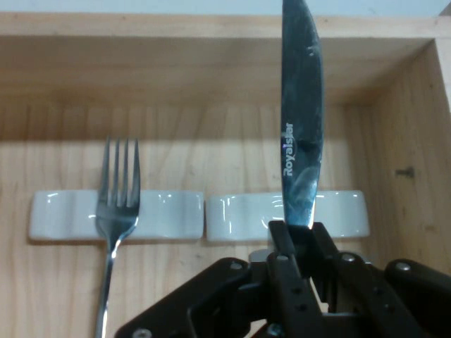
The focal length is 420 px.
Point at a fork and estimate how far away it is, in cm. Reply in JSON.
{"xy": [116, 213], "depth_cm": 29.2}
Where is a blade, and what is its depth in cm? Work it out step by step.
Position in the image: (303, 91)
Edges: (281, 113), (323, 113)
Apparent size = 323 - 281 = 42 px
True size: about 1.7 cm
Depth = focal length * true size / apparent size = 420 * 1.7 / 42 = 17.0 cm
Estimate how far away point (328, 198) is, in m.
0.310
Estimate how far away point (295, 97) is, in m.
0.175
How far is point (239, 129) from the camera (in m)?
0.331
